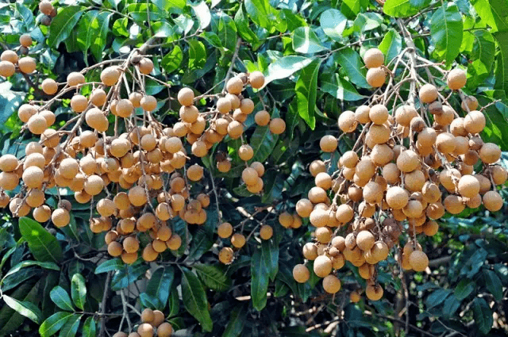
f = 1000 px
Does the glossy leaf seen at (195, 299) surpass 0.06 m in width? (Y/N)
N.
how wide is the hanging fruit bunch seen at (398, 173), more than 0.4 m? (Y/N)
N.
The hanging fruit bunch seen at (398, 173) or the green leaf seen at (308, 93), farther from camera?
The green leaf.
